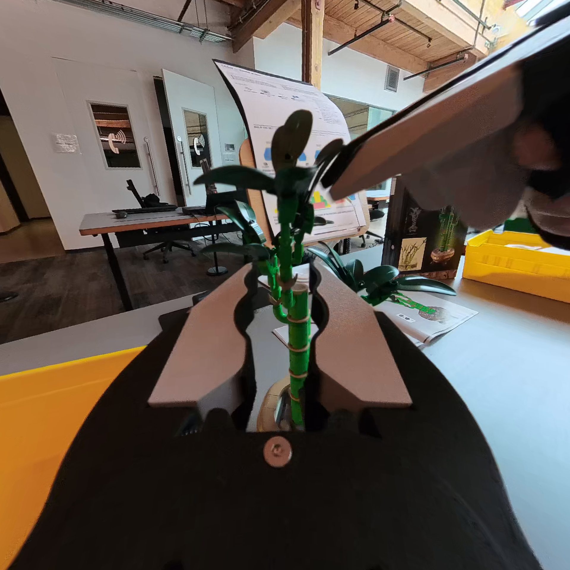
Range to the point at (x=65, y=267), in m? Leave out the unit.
3.013

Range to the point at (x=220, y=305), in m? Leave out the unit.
0.097

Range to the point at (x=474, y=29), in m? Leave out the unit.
4.299

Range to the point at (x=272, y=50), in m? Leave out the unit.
3.709

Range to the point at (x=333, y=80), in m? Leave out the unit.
4.493

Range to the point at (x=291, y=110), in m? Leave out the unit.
0.530

